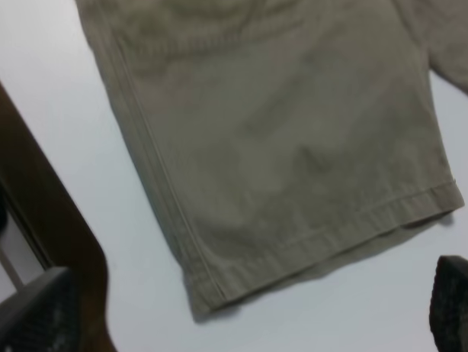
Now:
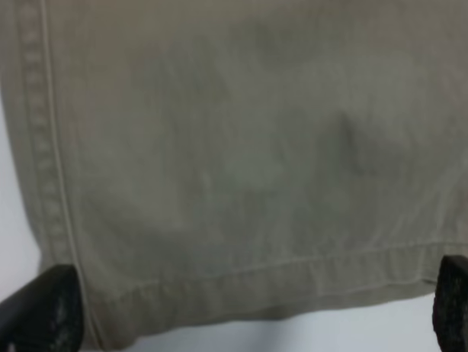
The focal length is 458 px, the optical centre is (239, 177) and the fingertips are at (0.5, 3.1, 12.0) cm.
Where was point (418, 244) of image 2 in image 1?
[383, 203]
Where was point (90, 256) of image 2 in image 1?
[205, 248]
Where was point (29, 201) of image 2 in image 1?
[171, 233]
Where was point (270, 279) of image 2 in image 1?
[304, 247]
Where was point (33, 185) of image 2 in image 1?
[171, 223]
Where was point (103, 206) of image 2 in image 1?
[204, 221]
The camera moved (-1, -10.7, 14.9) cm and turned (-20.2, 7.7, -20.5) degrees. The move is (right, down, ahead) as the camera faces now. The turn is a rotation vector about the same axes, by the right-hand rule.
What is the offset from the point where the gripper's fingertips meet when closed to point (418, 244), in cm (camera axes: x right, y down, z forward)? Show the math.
Same point in image 1: (383, 203)
Lens distortion: small
Without the rotation = (383, 203) rotated by (20.2, -7.7, 20.5) degrees = (332, 81)
Disparity in y = 81 - 244 = -163 px
Pixels from centre = 81 - 177 = -96 px
Depth = (focal length * move down - pixels from centre * move ahead) / disparity = (458 * (-10.7) - (-96) * 14.9) / (-163) = (-4900.6 - (-1430.4)) / (-163) = -3470.2 / (-163) = 21.3 cm
Right of the camera = (x - centre x) * depth / focal length = (418 - 239) * 21.3 / 458 = 8.3 cm
Down from the camera = (y - centre y) * depth / focal length = (244 - 177) * 21.3 / 458 = 3.1 cm
Offset = (right, down, depth) - fingertips = (8.3, 3.1, 21.3) - (0.5, 3.1, 12.0) = (7.8, 0.0, 9.3) cm
Would the fingertips close on that exact spot? no
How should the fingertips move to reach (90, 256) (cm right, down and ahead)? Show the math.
Same point in image 1: (205, 248)
Lens distortion: small
Without the rotation = (205, 248) rotated by (20.2, -7.7, 20.5) degrees = (148, 59)
Disparity in y = 59 - 256 = -197 px
Pixels from centre = 59 - 177 = -118 px
Depth = (focal length * move down - pixels from centre * move ahead) / disparity = (458 * (-10.7) - (-118) * 14.9) / (-197) = (-4900.6 - (-1758.2)) / (-197) = -3142.4 / (-197) = 16.0 cm
Right of the camera = (x - centre x) * depth / focal length = (90 - 239) * 16.0 / 458 = -5.2 cm
Down from the camera = (y - centre y) * depth / focal length = (256 - 177) * 16.0 / 458 = 2.8 cm
Offset = (right, down, depth) - fingertips = (-5.2, 2.8, 16.0) - (0.5, 3.1, 12.0) = (-5.7, -0.3, 4.0) cm
Would the fingertips close on that exact spot? no
